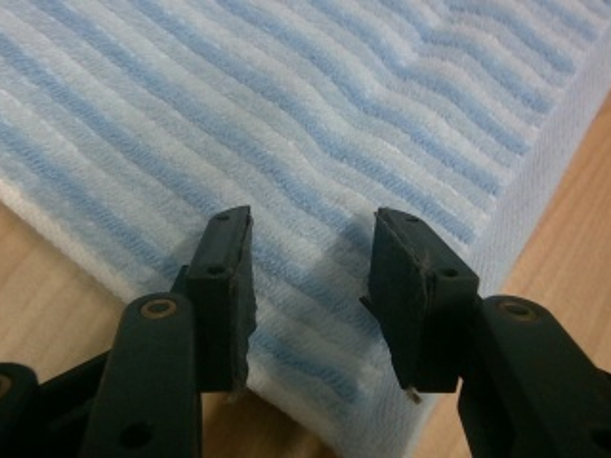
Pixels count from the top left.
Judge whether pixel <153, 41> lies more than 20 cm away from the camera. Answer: no
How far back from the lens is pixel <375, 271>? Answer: Looking through the camera, pixel <375, 271> is about 9.8 cm away.
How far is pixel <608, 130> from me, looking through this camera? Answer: The distance from the camera to pixel <608, 130> is 14.7 cm.
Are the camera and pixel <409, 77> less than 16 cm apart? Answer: yes
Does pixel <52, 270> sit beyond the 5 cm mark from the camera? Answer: yes
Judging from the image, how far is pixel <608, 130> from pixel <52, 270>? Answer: The Euclidean distance from pixel <608, 130> to pixel <52, 270> measures 17.5 cm.
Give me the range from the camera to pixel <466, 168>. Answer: The distance between the lens and pixel <466, 168> is 12.0 cm.
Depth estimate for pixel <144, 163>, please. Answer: The photo places pixel <144, 163> at a depth of 10.1 cm.
